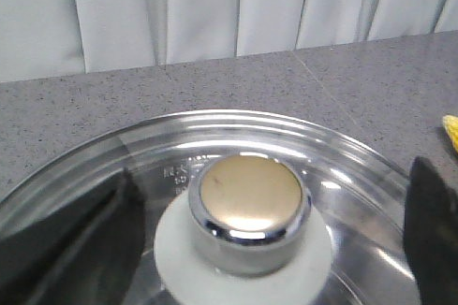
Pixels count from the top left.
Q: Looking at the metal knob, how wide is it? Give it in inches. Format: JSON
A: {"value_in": 1.6}
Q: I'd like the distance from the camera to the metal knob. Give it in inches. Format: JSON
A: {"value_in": 6.6}
